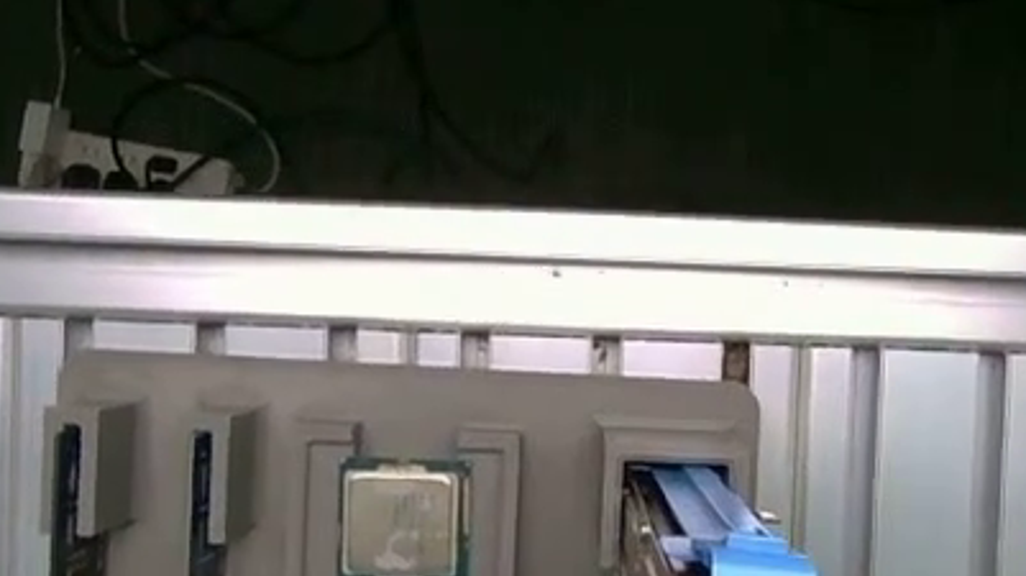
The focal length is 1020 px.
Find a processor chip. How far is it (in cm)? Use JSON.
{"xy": [400, 505], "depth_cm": 28.7}
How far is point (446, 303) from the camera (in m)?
0.307
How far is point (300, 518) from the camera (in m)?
0.290
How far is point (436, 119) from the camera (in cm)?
113.3
